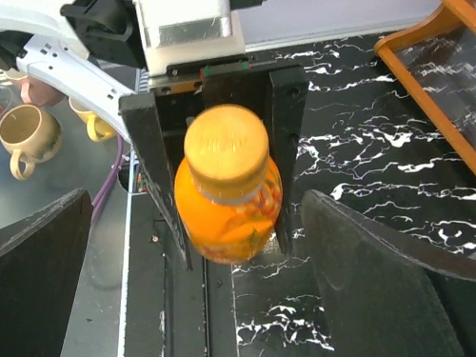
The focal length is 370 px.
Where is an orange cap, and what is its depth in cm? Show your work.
Pixel: (226, 138)
Edge pixels: (214, 107), (242, 196)
Size in the image = sqrt((242 - 214)**2 + (196 - 107)**2) = 93 px
True size ~ 4.4 cm
Depth = focal length * true size / size in the image = 370 * 4.4 / 93 = 17.5 cm
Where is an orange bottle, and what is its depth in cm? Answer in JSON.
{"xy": [228, 185], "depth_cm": 16.7}
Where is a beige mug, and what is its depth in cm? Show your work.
Pixel: (29, 130)
Edge pixels: (6, 113), (46, 161)
Size in the image = sqrt((46 - 6)**2 + (161 - 113)**2) = 62 px
True size ~ 11.1 cm
Depth = focal length * true size / size in the image = 370 * 11.1 / 62 = 66.2 cm
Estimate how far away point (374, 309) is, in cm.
8.6
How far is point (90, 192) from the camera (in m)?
0.665
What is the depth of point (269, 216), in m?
0.207
